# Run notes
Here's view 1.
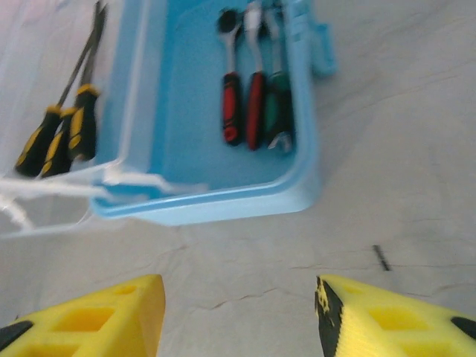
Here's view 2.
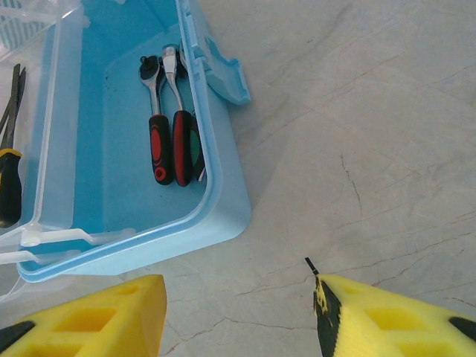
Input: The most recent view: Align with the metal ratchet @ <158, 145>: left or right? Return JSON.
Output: {"value": "left"}
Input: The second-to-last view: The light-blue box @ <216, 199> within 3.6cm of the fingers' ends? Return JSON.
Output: {"value": false}
